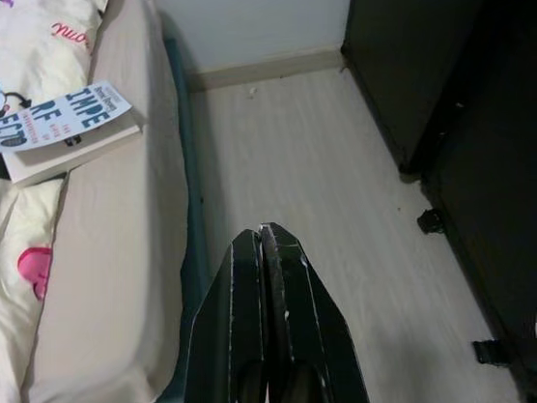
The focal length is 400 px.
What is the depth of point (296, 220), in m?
0.96
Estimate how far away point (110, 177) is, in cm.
59.6
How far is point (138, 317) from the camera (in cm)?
48.8
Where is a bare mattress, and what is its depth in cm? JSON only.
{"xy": [106, 349], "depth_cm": 47.0}
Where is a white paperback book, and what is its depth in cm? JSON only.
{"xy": [44, 140], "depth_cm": 57.0}
